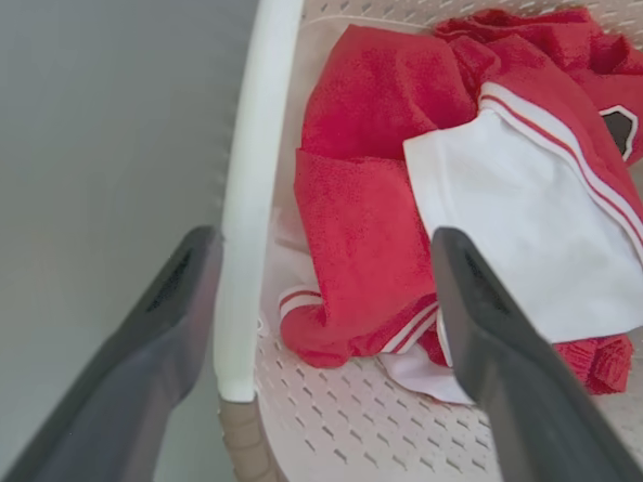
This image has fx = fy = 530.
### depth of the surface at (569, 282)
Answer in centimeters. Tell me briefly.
Close to 23.6 cm.

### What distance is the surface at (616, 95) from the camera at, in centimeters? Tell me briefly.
Somewhere near 25.1 cm.

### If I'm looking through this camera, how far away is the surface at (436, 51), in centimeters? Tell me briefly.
Estimated at 22.1 cm.

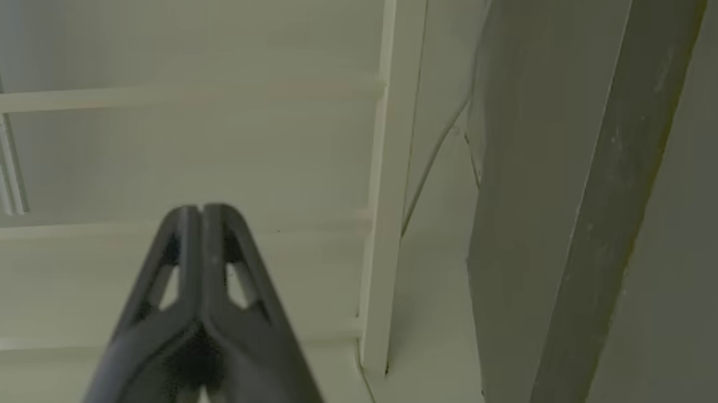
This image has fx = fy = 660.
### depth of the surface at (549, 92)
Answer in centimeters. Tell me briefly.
Close to 84.1 cm.

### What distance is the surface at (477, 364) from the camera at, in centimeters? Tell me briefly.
Somewhere near 110.3 cm.

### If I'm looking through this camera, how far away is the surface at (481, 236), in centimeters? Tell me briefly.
Estimated at 106.0 cm.

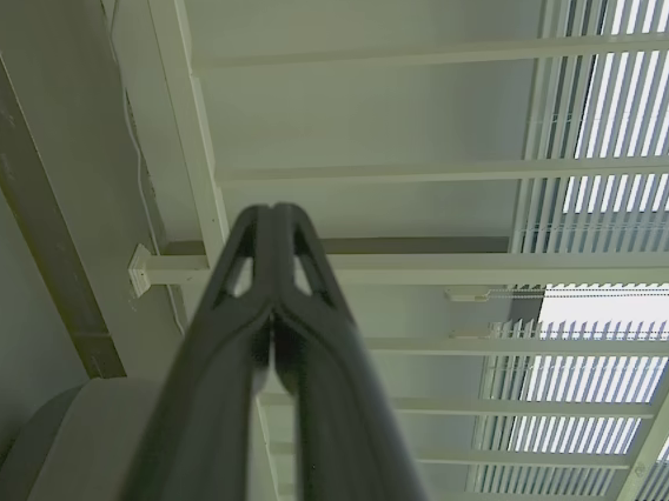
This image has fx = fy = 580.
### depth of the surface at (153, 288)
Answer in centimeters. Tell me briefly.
Close to 114.1 cm.

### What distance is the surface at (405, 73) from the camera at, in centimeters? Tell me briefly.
Somewhere near 103.3 cm.

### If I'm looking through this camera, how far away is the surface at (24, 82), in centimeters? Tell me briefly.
Estimated at 66.1 cm.

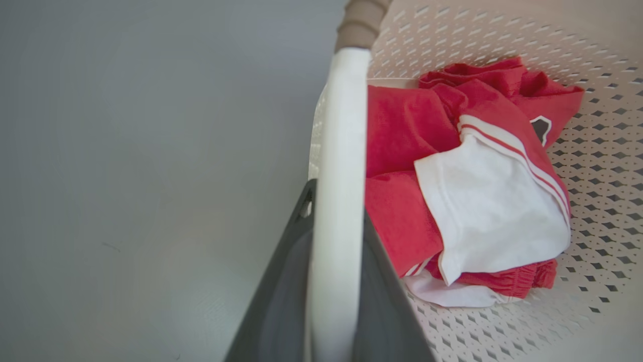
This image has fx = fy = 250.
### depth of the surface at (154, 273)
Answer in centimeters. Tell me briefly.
Close to 21.3 cm.

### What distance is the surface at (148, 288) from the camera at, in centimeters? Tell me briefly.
Somewhere near 21.2 cm.

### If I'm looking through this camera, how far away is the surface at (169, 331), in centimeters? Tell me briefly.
Estimated at 21.5 cm.

